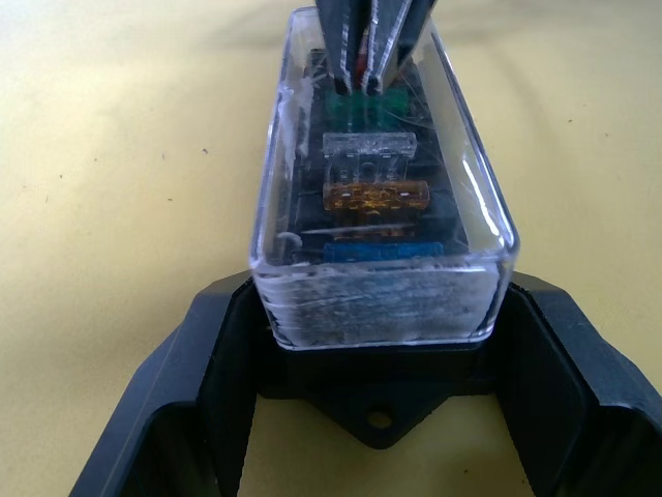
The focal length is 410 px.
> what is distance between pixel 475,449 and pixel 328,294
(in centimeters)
5.0
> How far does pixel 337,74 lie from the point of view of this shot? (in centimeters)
8.4
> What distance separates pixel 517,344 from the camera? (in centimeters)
7.0
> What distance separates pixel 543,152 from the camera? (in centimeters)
13.2
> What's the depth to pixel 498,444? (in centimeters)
8.3
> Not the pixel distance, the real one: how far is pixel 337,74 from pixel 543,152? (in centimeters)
8.4
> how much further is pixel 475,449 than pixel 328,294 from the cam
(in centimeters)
2.0
